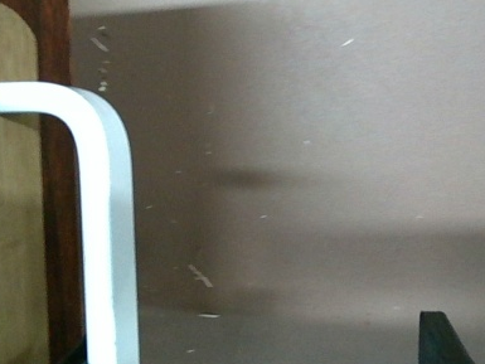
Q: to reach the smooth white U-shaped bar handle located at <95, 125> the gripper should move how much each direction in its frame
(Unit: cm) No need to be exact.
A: left 4, then up 7, then back 5
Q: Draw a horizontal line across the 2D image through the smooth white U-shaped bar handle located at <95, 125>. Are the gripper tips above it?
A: no
